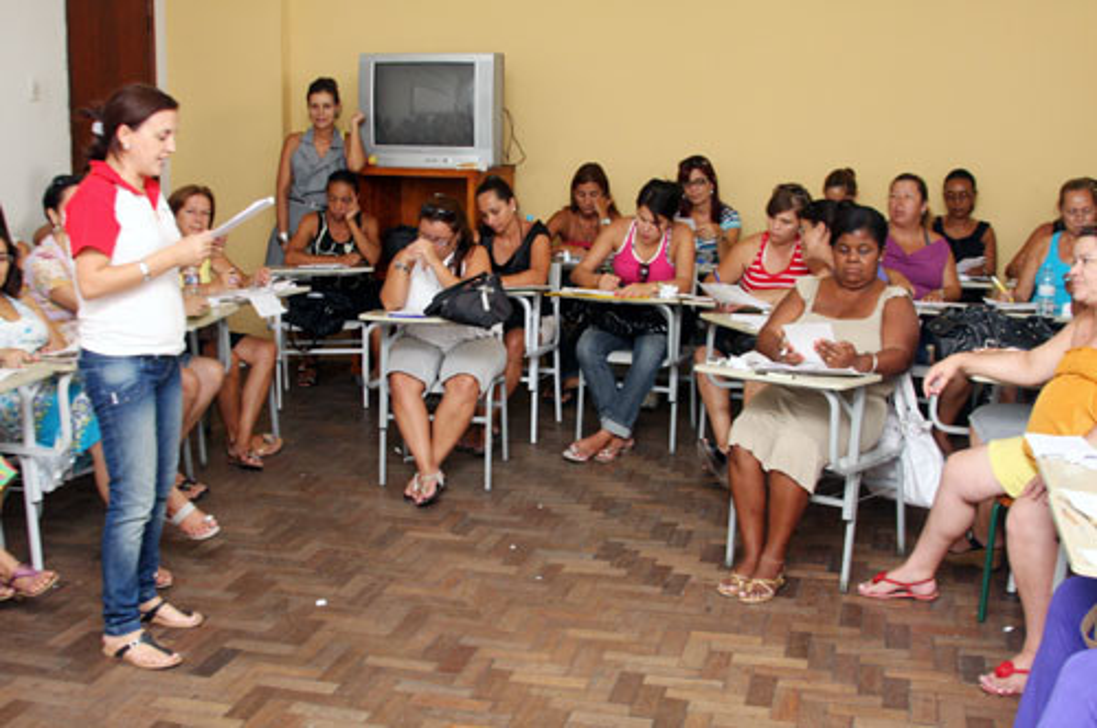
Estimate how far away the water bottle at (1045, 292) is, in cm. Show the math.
Opposite edges: (1045, 275), (1043, 315)
Actual span ≈ 18.9 cm
Apparent span = √((1045 − 1043)² + (315 − 275)²) = 40 px
Focal length ≈ 1100 px
Depth = focal length × actual span / apparent span = 1100 × 18.9 / 40 = 519.8 cm
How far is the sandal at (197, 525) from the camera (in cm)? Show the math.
Opposite edges: (178, 508), (213, 537)
Actual span ≈ 16.8 cm
Apparent span = √((213 − 178)² + (537 − 508)²) = 45 px
Depth = focal length × actual span / apparent span = 1100 × 16.8 / 45 = 410.7 cm
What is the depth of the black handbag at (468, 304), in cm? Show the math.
Opposite edges: (426, 315), (503, 287)
Actual span ≈ 34.3 cm
Apparent span = √((503 − 426)² + (315 − 287)²) = 82 px
Depth = focal length × actual span / apparent span = 1100 × 34.3 / 82 = 460.1 cm
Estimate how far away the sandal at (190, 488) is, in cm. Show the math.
Opposite edges: (176, 476), (208, 492)
Actual span ≈ 15.1 cm
Apparent span = √((208 − 176)² + (492 − 476)²) = 36 px
Depth = focal length × actual span / apparent span = 1100 × 15.1 / 36 = 461.4 cm
